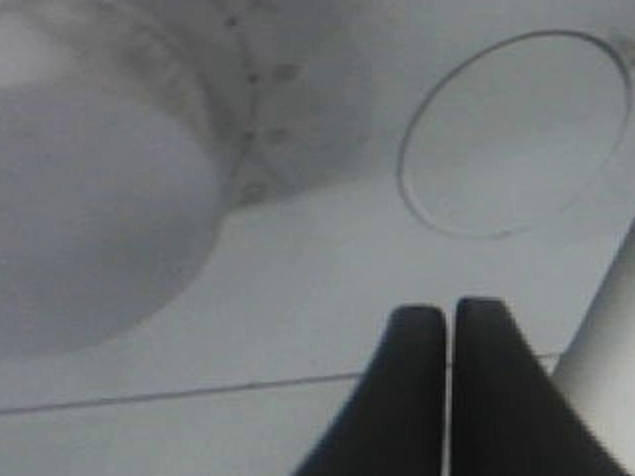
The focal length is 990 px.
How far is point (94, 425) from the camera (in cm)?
13.7
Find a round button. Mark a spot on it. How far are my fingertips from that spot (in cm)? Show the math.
Where the fingertips would meet: at (478, 454), depth: about 11.6 cm
Round button: at (508, 142), depth: about 12.9 cm
Ahead = object depth - fingertip depth = 12.9 - 11.6 = 1.3 cm
Right of the fingertips: about 0.5 cm
Down from the fingertips: about -3.6 cm
Straight-line distance = sqrt(ahead^2 + right^2 + down^2) = sqrt(1.3^2 + 0.5^2 + (-3.6)^2) = 3.9 cm
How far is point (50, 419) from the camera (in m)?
0.13
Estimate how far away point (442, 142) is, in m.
0.13
